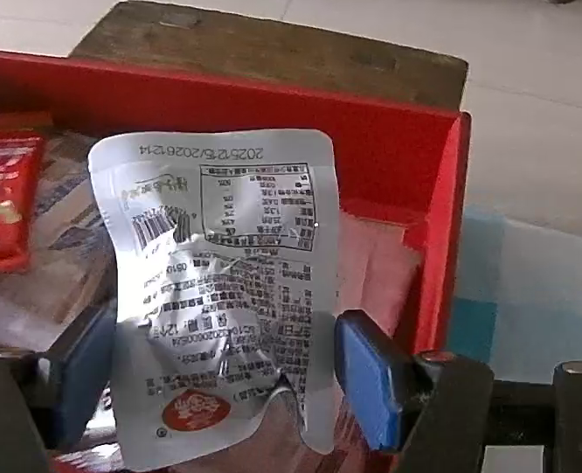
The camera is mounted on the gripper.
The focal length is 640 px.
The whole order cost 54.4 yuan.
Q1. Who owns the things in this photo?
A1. I can't tell who owns them from the photo.

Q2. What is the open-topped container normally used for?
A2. It is normally used for holding or storing things.

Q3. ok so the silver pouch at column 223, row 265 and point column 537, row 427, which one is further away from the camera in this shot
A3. The silver pouch at column 223, row 265

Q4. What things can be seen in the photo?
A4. There is a silvery-white printed pouch, a red box with other packets in it, a brown wooden surface, a pale floor, and a gripper with blue pads.

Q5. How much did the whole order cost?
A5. The whole order cost 54.4 yuan.

